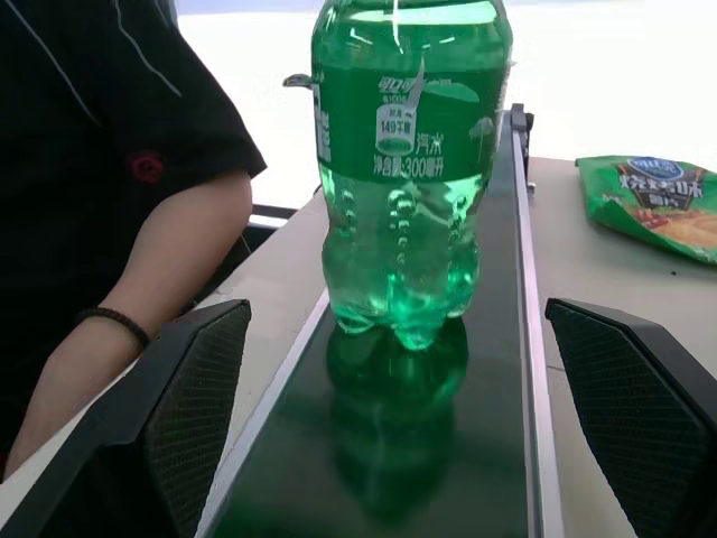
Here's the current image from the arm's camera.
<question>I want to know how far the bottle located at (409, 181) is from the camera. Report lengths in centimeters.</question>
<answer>13.5 centimeters</answer>
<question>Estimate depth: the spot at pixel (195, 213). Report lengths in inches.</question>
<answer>16.1 inches</answer>
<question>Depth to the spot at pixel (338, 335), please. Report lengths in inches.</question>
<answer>6.8 inches</answer>
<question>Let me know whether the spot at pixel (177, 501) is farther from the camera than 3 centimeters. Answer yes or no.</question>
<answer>Yes</answer>
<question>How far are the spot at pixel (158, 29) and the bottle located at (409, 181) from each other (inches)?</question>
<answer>14.9 inches</answer>
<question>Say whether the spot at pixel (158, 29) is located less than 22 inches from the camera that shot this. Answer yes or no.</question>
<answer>Yes</answer>
